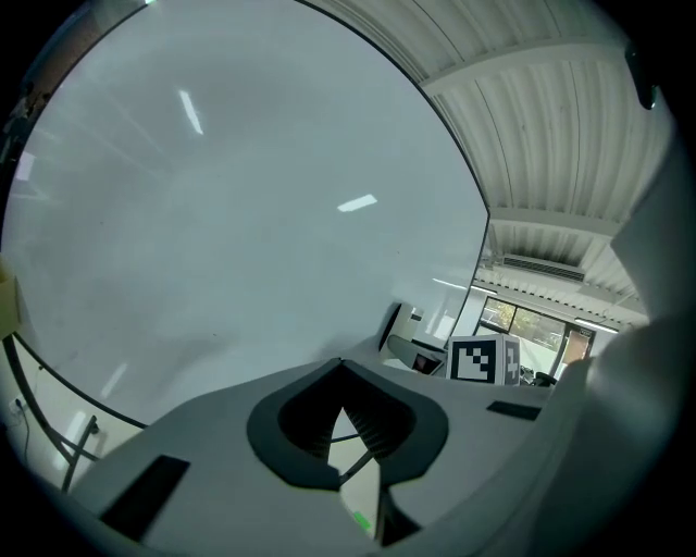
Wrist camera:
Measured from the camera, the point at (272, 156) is 18 cm away.
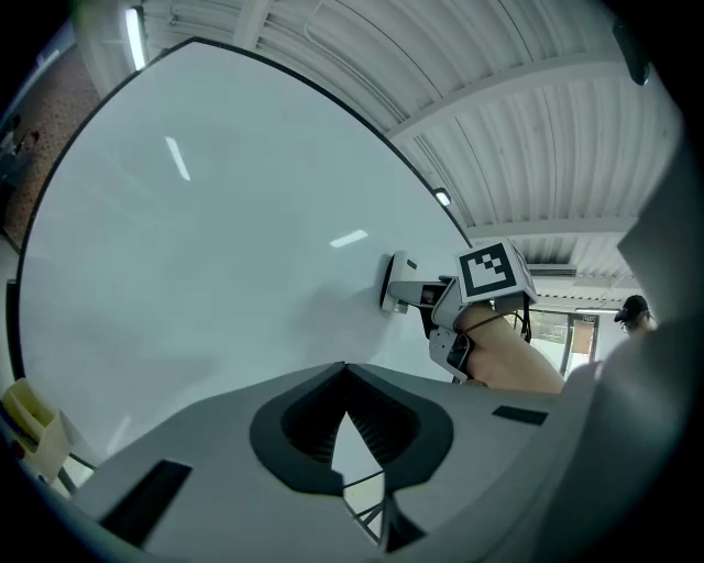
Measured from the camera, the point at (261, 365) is 22 cm away.
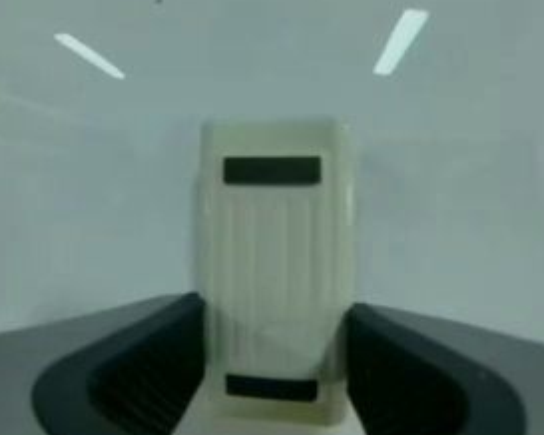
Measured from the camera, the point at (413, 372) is 7 cm away.
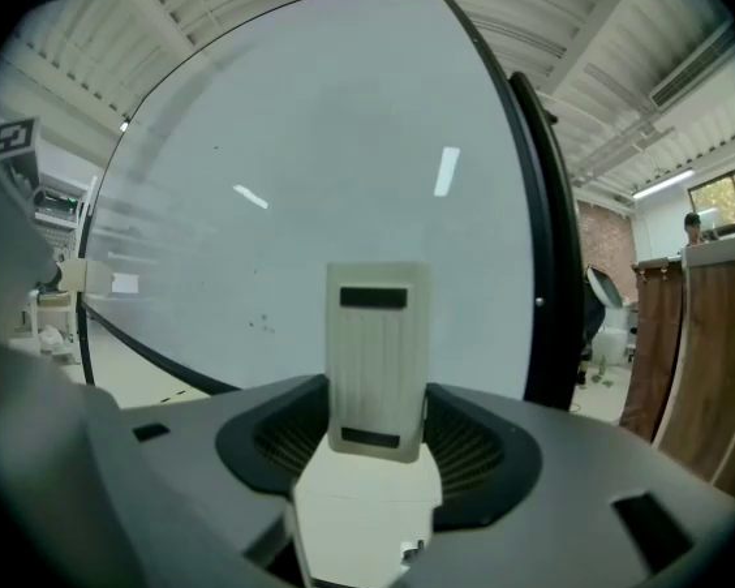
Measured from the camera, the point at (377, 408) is 10 cm away.
